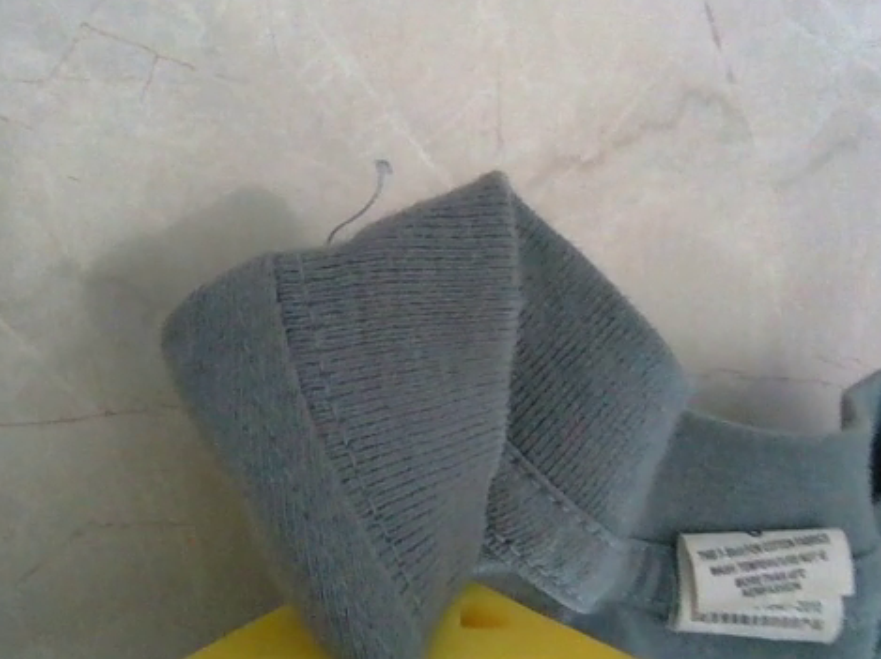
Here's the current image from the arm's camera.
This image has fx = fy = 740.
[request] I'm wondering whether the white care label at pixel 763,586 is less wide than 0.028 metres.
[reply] yes
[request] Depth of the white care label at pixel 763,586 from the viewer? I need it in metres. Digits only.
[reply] 0.117
